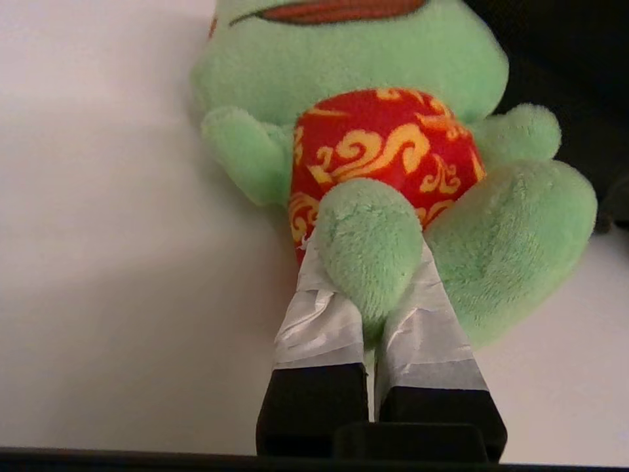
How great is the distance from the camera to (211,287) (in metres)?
0.151

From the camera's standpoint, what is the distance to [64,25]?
0.751 feet

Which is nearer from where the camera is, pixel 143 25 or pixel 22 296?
pixel 22 296

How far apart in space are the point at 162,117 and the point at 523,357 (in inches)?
7.77

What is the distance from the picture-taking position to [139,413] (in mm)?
117

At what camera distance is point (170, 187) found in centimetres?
17.7

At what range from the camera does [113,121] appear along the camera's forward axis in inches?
7.52

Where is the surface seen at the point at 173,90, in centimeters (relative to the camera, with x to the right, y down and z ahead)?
(-7.3, -7.5, 22.3)

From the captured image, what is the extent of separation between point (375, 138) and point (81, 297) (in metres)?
0.107

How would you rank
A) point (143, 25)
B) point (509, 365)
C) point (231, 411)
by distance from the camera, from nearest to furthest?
point (231, 411) → point (509, 365) → point (143, 25)

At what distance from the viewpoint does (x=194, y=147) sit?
0.198 metres

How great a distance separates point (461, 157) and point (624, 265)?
0.619 ft

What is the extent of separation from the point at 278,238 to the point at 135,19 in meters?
0.179

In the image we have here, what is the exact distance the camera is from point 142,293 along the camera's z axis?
0.141 m

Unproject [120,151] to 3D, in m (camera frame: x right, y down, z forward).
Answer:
(-0.081, -0.036, 0.181)

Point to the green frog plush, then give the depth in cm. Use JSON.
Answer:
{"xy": [384, 163], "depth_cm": 14.1}

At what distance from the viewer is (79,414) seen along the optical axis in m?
0.113
